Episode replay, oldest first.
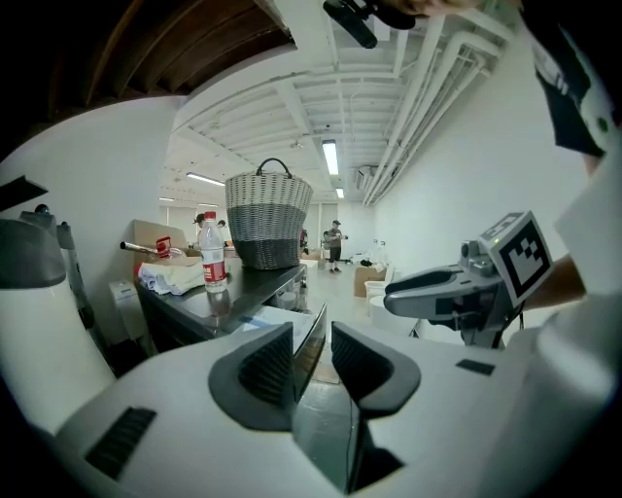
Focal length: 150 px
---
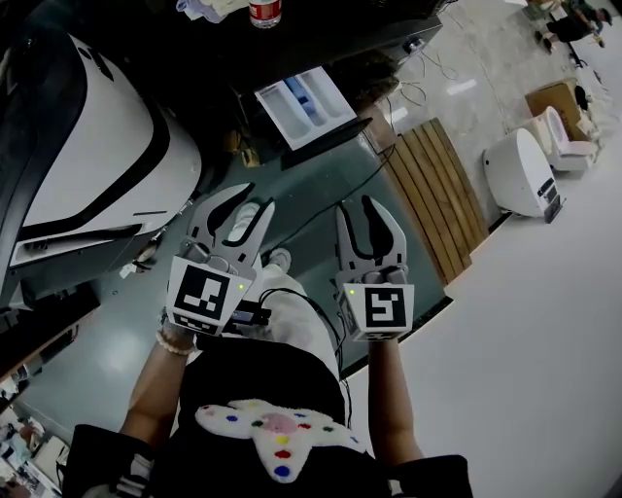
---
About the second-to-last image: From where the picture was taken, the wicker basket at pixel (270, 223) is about 592 mm away.
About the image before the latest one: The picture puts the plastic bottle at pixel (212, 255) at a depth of 348 mm.
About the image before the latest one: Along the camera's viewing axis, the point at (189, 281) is 368 mm out.
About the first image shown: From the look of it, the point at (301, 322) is 346 mm from the camera.
